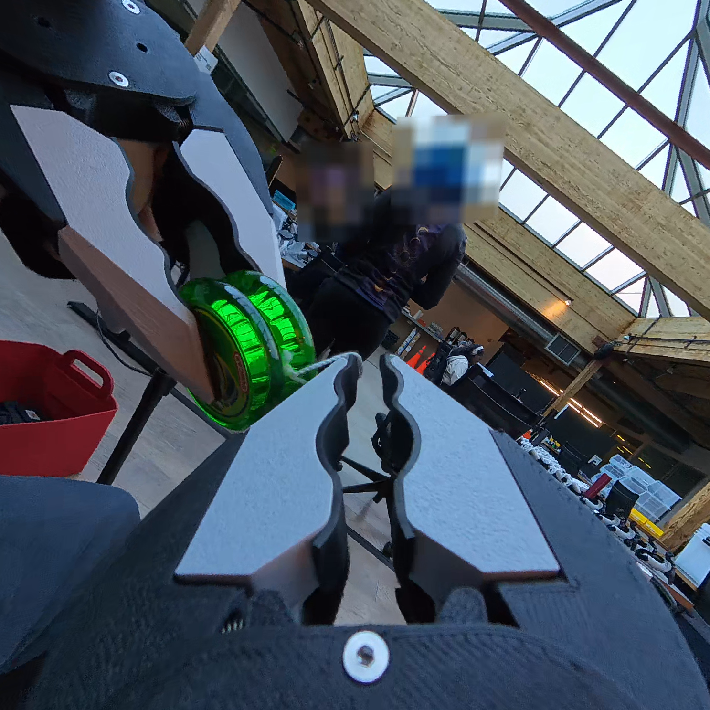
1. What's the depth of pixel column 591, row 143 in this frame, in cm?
389.9 cm
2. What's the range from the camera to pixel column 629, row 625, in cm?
5.2 cm
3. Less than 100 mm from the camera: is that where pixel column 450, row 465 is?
yes
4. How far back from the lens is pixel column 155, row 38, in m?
0.166 m
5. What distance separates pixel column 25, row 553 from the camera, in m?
0.359 m
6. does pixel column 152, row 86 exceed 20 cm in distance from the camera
no
